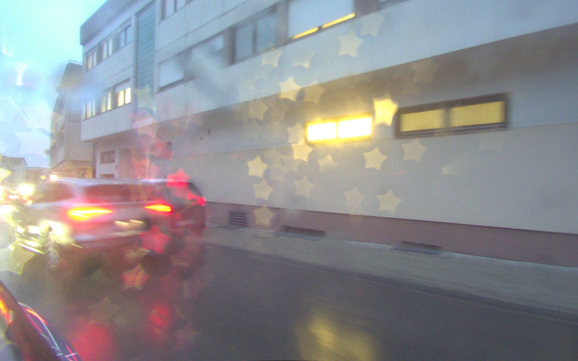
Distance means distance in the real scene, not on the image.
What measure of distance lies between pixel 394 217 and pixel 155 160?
39.3 ft

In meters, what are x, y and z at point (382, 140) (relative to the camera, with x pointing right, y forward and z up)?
(2.35, 7.20, 0.92)

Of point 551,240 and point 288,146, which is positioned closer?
point 551,240

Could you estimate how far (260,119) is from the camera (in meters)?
9.96

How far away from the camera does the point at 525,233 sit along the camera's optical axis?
17.8 feet

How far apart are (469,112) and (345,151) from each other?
9.35ft

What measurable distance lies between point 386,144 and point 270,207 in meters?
4.07

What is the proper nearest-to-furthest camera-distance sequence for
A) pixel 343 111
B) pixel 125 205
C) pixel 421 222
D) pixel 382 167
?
1. pixel 125 205
2. pixel 421 222
3. pixel 382 167
4. pixel 343 111

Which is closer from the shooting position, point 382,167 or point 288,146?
point 382,167

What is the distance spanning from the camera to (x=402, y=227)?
6.87m

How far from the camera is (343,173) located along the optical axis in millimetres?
7843

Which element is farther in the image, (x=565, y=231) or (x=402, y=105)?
(x=402, y=105)

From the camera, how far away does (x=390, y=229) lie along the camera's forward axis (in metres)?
7.05

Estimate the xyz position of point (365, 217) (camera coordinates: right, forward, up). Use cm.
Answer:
(201, 744, -91)

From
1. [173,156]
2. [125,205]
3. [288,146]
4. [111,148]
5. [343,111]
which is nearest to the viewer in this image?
[125,205]

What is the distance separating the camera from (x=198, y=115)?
11.4m

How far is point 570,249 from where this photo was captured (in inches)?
199

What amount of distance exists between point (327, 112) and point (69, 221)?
6.28 meters

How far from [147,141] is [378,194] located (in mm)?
12311

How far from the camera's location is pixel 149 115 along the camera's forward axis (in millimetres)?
13204

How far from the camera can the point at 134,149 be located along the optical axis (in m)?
16.7

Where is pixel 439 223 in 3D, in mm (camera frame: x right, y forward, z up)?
(3281, 6365, -919)

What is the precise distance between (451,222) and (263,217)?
5422 millimetres
